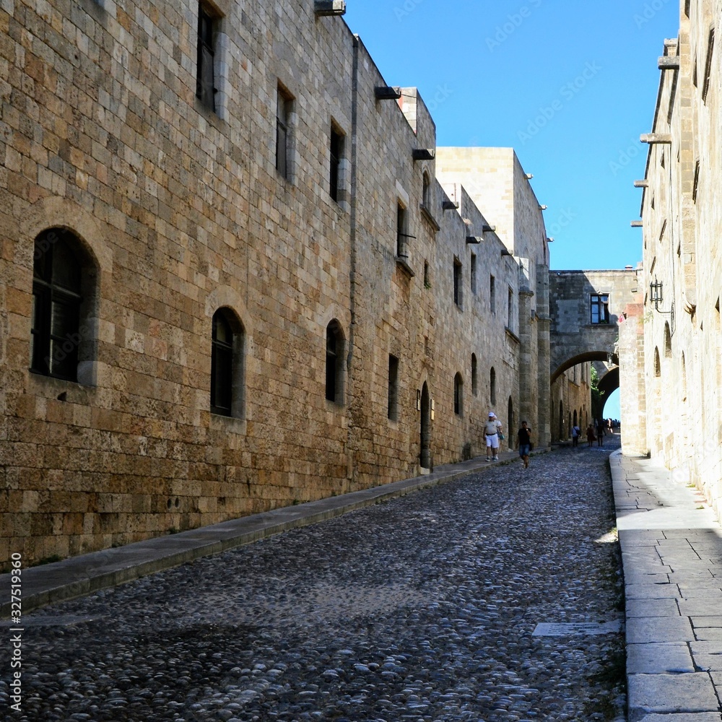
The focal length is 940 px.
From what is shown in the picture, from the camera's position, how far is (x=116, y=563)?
7539mm

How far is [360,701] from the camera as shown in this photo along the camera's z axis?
4273mm

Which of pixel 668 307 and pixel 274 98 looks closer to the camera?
pixel 274 98

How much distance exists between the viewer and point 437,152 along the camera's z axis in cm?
3600

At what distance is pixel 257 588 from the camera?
702 centimetres

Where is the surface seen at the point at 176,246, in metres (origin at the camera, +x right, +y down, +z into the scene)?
(-1.97, -1.22, 10.04)

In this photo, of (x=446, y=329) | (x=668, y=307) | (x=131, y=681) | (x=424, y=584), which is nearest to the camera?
(x=131, y=681)

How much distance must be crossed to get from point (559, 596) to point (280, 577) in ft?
7.30

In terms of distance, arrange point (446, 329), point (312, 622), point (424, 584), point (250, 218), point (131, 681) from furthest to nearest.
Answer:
1. point (446, 329)
2. point (250, 218)
3. point (424, 584)
4. point (312, 622)
5. point (131, 681)

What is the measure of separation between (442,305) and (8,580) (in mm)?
17312

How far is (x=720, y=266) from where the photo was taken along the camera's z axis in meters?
8.92

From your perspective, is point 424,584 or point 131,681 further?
point 424,584

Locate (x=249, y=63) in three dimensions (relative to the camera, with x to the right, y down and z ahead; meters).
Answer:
(-1.43, -3.82, 12.08)

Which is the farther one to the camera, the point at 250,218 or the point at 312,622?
the point at 250,218

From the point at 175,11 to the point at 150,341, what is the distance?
12.1 ft

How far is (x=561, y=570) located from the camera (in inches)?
303

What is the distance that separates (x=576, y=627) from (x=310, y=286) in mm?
9023

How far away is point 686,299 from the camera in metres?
13.5

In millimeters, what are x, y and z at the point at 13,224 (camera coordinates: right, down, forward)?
(-2754, -1084, 7461)

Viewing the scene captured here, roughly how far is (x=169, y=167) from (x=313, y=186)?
466cm

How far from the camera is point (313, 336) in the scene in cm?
1410

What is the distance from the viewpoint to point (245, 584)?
7203mm

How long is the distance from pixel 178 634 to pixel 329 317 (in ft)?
31.5
